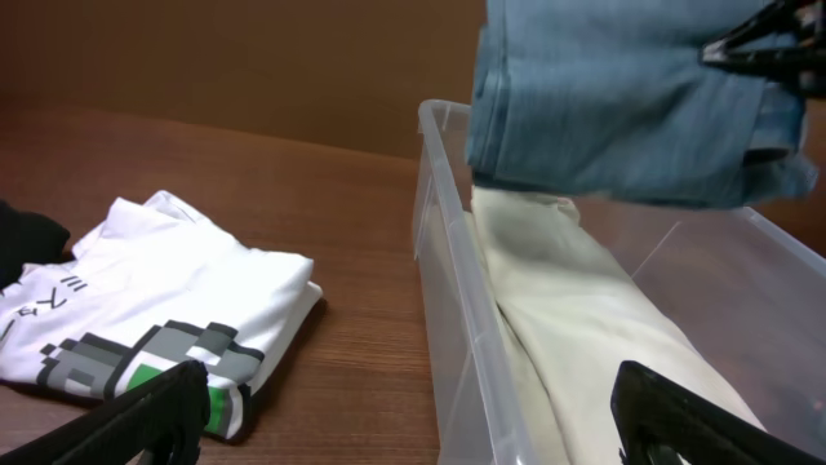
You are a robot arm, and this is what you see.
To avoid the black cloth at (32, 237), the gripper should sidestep right.
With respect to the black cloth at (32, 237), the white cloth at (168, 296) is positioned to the right in the frame.
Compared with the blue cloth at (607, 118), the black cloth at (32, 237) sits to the left in the photo.
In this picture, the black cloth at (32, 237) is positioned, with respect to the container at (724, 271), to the left.
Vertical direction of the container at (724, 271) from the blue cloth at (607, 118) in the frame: down
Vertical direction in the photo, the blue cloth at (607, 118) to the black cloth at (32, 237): down.
